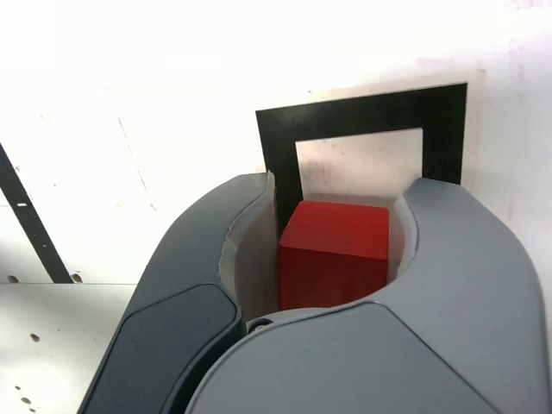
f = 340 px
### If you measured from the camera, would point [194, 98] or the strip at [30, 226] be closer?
Point [194, 98].

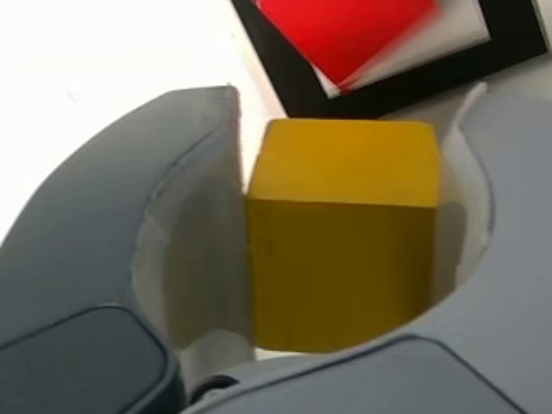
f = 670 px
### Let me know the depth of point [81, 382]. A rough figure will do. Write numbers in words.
Seven centimetres.

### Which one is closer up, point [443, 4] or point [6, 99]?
Point [443, 4].

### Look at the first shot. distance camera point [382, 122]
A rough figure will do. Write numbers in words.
Sixteen centimetres.

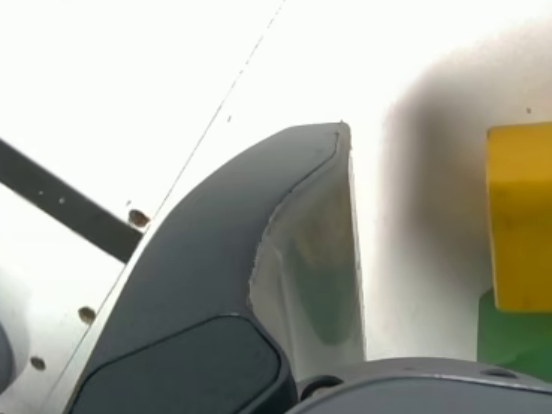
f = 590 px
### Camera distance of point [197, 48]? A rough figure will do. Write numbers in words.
Nineteen centimetres.

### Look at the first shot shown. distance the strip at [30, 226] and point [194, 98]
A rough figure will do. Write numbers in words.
Seventeen centimetres.

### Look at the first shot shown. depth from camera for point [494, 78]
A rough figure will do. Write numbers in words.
Fourteen centimetres.

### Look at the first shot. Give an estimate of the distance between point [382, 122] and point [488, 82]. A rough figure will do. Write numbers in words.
Five centimetres.

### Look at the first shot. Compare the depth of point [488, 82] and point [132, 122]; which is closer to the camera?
Point [488, 82].

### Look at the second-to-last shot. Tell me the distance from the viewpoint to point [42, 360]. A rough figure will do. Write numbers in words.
Seven centimetres.

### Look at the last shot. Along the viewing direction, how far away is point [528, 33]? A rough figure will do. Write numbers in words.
Sixteen centimetres.

